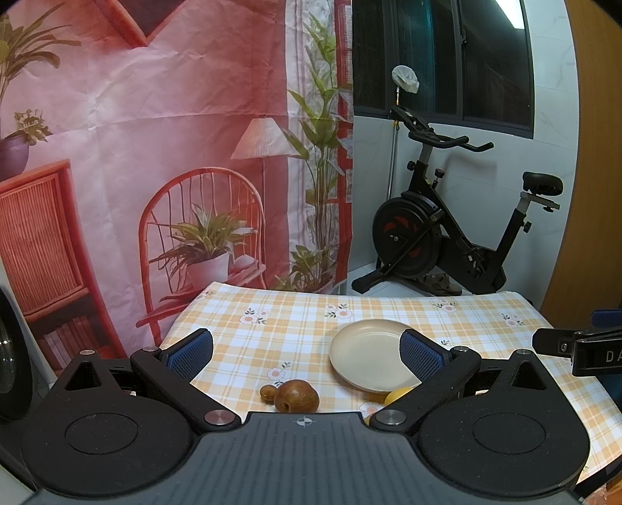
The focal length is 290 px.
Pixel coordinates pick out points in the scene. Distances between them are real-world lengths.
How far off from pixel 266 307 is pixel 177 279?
0.263 m

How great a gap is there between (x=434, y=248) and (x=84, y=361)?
158.1 centimetres

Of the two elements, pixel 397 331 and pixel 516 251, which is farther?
pixel 516 251

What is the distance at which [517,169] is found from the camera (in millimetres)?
1168

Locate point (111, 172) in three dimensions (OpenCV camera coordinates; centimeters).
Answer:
(-41.9, -19.8, 50.9)

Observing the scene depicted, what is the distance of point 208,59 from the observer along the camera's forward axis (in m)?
0.582

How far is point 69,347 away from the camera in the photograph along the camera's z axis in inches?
19.74

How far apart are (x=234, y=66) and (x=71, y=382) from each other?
0.822 m

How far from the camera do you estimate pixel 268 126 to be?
0.804 meters

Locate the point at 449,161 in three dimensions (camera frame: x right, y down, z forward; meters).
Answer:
(0.862, -0.605, 1.501)

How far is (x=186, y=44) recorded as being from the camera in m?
0.518

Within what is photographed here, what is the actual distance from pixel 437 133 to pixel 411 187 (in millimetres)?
408

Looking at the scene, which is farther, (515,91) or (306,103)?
(515,91)

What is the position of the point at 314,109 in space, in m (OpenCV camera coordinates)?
(0.034, -0.540, 0.921)

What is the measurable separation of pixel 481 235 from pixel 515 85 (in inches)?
36.60

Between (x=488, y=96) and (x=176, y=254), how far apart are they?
1786 mm

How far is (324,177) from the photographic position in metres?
1.072

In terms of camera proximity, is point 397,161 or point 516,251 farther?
point 397,161

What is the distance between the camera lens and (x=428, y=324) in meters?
0.602

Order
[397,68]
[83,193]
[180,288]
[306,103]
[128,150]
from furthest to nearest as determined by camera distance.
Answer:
[397,68]
[306,103]
[180,288]
[128,150]
[83,193]

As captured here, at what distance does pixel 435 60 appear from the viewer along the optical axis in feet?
4.767

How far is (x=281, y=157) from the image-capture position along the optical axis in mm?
883

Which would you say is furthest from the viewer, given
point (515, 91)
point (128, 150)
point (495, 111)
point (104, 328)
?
point (495, 111)
